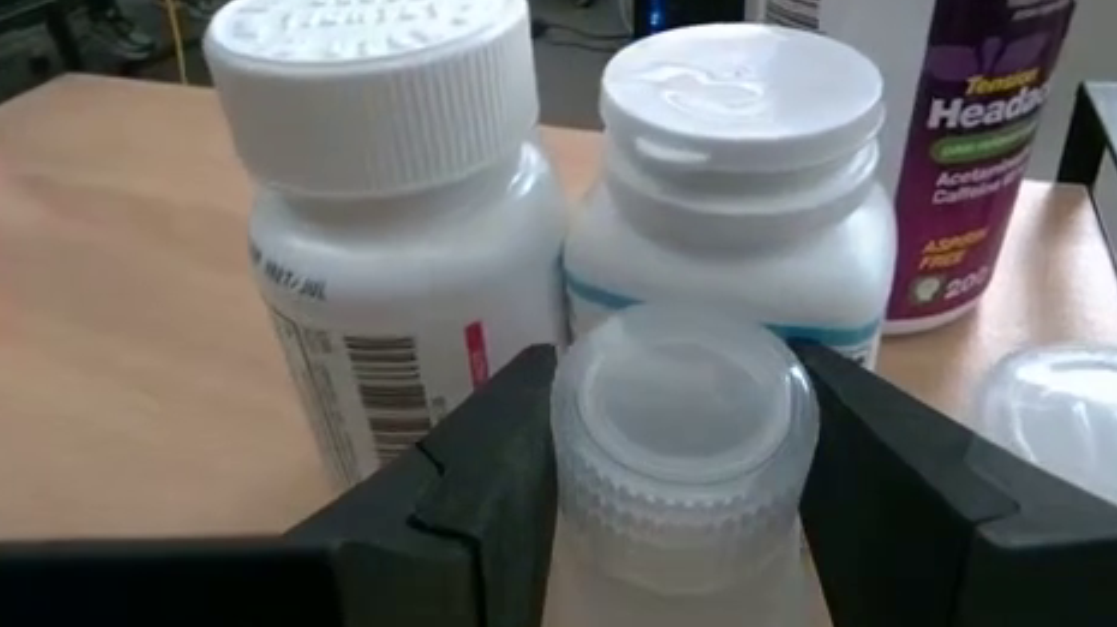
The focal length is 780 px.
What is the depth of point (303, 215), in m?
0.104
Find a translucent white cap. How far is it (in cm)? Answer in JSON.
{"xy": [681, 397], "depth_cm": 9.3}
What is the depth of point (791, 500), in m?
0.090
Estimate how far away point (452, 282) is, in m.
0.106
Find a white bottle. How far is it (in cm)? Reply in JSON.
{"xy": [373, 56], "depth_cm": 9.2}
